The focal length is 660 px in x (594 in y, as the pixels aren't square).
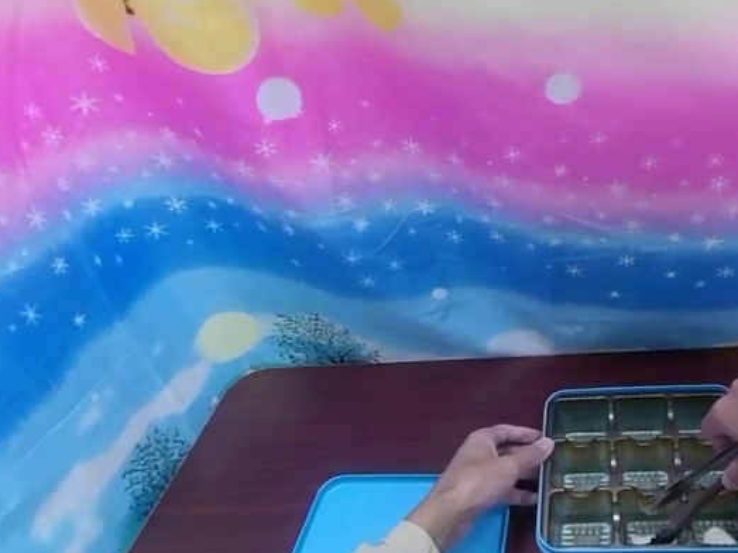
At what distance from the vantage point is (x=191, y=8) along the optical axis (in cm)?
54.6

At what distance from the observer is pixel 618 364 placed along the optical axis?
0.753m

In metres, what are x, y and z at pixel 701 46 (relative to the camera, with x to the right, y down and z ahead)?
(0.223, -0.176, 0.413)

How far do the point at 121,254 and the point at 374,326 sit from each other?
25.6 centimetres

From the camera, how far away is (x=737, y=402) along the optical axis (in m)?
0.393

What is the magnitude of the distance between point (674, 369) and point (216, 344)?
0.534m

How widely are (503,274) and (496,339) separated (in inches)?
4.46

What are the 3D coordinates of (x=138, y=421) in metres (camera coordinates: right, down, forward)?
(-0.212, 0.155, 0.716)

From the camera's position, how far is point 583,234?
58.3cm

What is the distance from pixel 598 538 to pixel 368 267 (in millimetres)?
357

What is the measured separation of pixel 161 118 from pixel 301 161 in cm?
13.5

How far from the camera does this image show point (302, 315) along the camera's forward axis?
81.8 centimetres

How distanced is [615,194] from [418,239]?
0.732ft

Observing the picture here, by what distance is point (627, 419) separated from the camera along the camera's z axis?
606mm

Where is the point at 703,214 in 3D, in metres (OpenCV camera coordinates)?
(0.285, -0.060, 0.525)

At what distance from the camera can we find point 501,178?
0.574 m

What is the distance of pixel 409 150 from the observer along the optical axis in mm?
628

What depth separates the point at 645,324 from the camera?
66.8 centimetres
